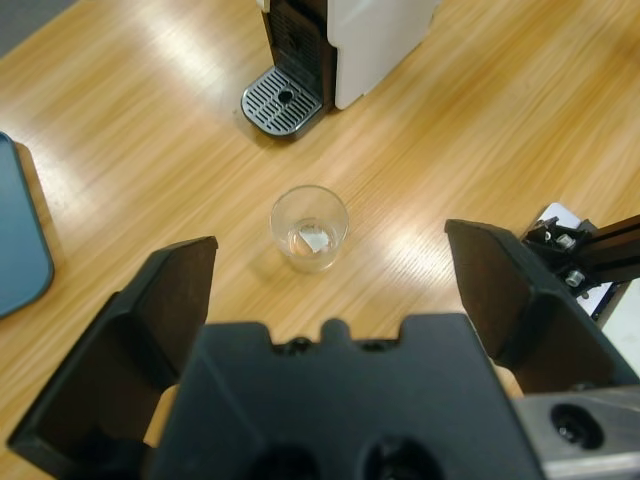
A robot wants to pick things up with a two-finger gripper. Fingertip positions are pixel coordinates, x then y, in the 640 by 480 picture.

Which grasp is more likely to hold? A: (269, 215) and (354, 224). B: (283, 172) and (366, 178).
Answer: A

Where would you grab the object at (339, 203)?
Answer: [[264, 225], [354, 219]]

